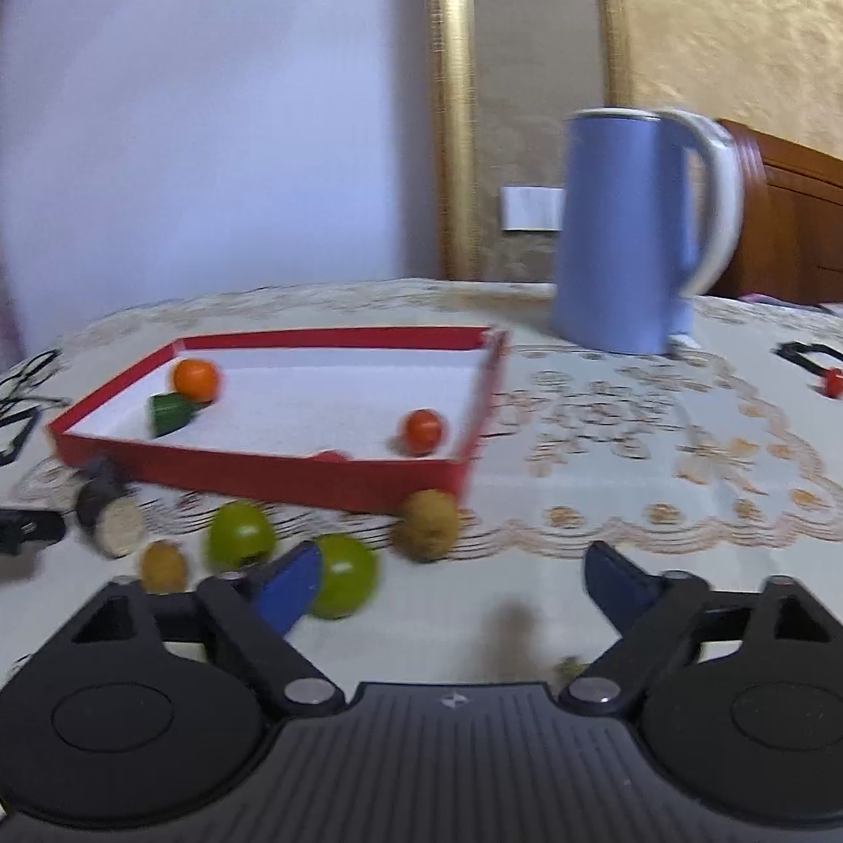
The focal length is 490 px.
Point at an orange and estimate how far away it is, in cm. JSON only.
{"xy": [197, 379], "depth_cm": 32.5}
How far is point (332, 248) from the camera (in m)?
0.963
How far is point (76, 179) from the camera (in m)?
0.792
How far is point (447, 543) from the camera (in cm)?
20.1
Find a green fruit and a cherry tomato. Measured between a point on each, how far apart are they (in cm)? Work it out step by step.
Green fruit: at (348, 560), depth ≈ 17.3 cm
Cherry tomato: at (424, 425), depth ≈ 27.1 cm
Gap in the image plane ≈ 5.6 cm
Depth gap = 27.1 - 17.3 = 9.8 cm
Distance = √(gap in the image plane² + depth gap²) = √(5.6² + 9.8²) = 11.3 cm
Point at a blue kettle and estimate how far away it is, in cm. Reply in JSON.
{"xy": [633, 261], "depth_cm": 38.5}
